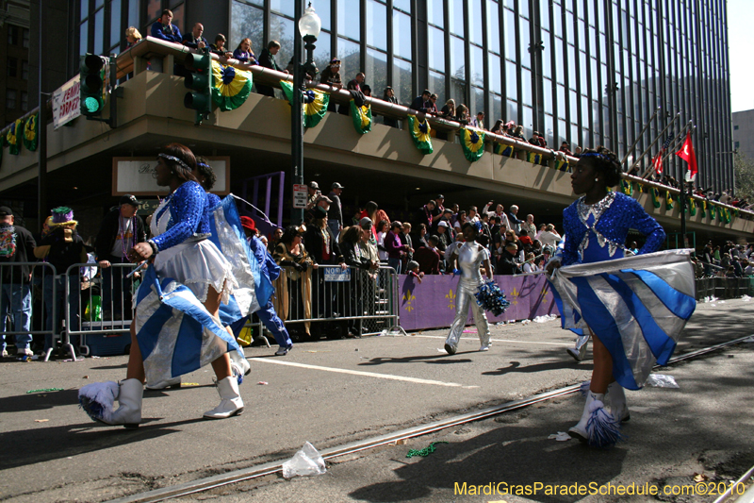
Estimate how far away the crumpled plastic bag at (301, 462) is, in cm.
325.8
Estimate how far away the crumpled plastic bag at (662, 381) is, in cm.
557.0
